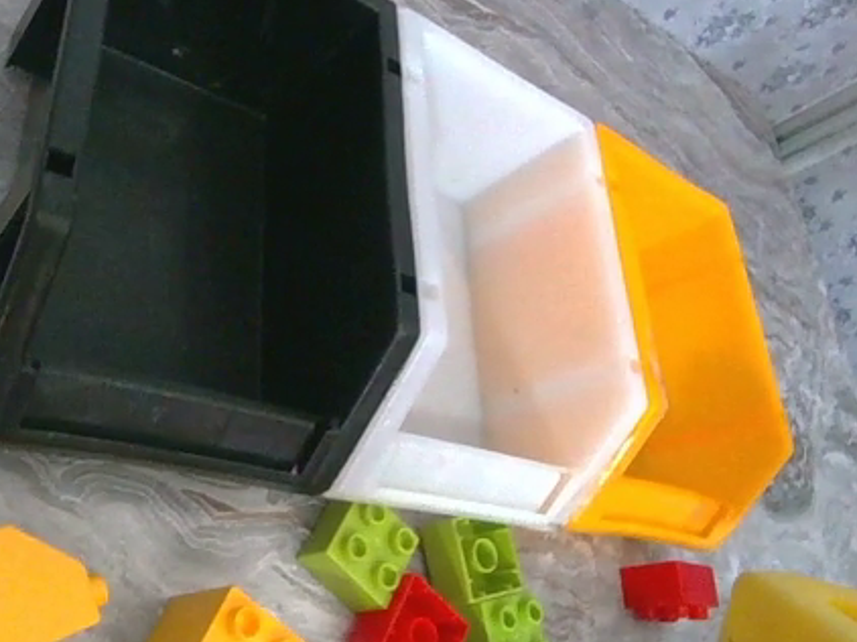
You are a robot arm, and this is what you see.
Which side of centre would the orange bin at (689, 474) appear on in a copy of this photo wrongly mirrored left-to-right twice, right or left?
Answer:
Right.
To drag the orange bin at (689, 474) toward the middle of the image, which side of it do you hold, right or left?
Answer:
Left.
Would a gripper entering from the right border of the photo reach the black bin at (189, 271) sooner than one entering from the left border?
Answer:
No.
